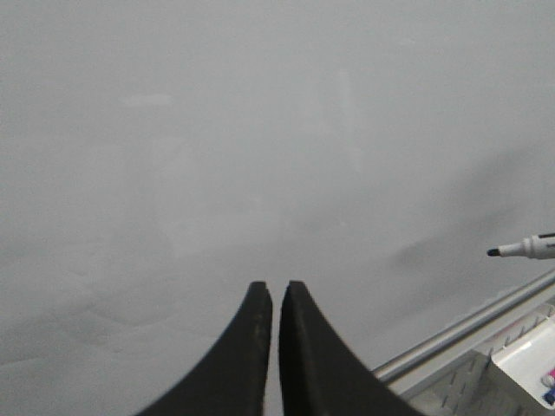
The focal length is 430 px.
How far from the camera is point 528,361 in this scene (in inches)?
23.19

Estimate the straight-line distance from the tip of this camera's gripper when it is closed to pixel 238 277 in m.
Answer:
0.129

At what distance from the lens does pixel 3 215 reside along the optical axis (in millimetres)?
162

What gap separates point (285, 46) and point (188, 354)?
17.7cm

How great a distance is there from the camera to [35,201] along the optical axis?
0.166 meters

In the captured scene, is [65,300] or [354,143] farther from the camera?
[354,143]

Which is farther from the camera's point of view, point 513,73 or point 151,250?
point 513,73

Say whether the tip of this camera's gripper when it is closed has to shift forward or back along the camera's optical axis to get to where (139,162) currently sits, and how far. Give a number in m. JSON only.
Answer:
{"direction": "forward", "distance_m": 0.067}

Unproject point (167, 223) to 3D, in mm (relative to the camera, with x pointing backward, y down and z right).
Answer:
(-202, 15, -52)

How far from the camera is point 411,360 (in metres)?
0.414

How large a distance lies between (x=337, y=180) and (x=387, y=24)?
0.089 meters

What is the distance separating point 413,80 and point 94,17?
0.181 metres

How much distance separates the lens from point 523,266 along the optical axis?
0.483 meters

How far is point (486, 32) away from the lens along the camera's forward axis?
0.915ft

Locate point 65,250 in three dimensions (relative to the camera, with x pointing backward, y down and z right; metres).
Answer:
(-0.181, 0.025, -0.089)

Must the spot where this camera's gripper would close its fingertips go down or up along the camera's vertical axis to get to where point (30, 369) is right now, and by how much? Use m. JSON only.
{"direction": "down", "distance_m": 0.048}

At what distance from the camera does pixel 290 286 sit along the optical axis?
0.109 metres

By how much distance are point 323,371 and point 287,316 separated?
0.073 feet

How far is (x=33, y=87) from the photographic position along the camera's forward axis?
0.495ft

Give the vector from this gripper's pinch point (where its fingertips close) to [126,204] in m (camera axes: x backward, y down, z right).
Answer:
(-0.071, -0.027, -0.066)

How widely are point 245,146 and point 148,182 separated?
4.9 cm

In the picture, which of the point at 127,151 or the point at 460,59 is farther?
the point at 460,59

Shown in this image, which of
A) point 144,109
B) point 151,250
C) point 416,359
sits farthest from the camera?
point 416,359

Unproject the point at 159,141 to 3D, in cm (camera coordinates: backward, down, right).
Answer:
(-18.5, -2.1, -5.1)

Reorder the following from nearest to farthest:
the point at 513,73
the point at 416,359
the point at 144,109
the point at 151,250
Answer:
the point at 144,109 < the point at 151,250 < the point at 513,73 < the point at 416,359

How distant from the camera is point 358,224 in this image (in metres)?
0.285

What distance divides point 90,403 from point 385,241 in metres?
0.209
